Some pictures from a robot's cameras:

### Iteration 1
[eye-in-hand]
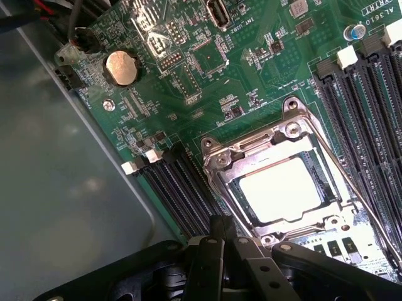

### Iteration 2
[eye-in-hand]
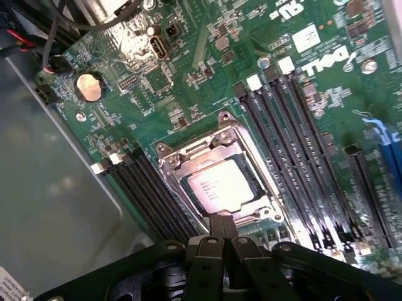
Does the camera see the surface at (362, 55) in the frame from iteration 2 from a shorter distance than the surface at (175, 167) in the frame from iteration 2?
Yep
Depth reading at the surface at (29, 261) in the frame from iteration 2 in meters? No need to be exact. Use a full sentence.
The depth of the surface at (29, 261) in the frame from iteration 2 is 0.14 metres.
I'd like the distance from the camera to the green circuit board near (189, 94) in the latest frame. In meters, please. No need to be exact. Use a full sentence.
The depth at the green circuit board near (189, 94) in the latest frame is 0.17 metres.
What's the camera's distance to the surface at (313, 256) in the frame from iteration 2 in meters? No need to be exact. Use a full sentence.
Along the camera's viewing axis, the surface at (313, 256) in the frame from iteration 2 is 0.09 metres out.
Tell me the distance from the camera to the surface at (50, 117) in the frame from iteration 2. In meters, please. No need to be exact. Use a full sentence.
The surface at (50, 117) in the frame from iteration 2 has a depth from the camera of 0.19 metres.
